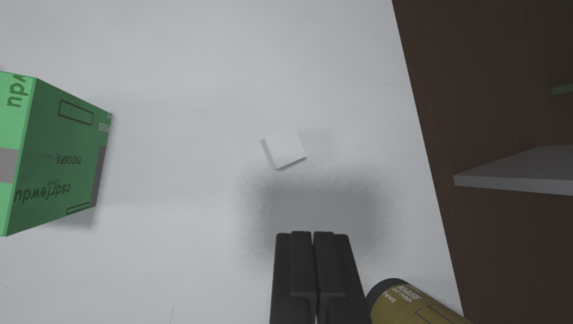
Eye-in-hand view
Taking depth into account, the box at pixel x=46, y=152 and the point at x=282, y=141 are 146 millimetres apart.
The distance from the camera to the box at pixel x=46, y=152 is 143 millimetres.
Measured from the camera, the point at x=449, y=293 sits behind the point at x=51, y=251 by 87 millimetres.
Along the camera's viewing axis, the point at x=84, y=82 is 213 millimetres out.
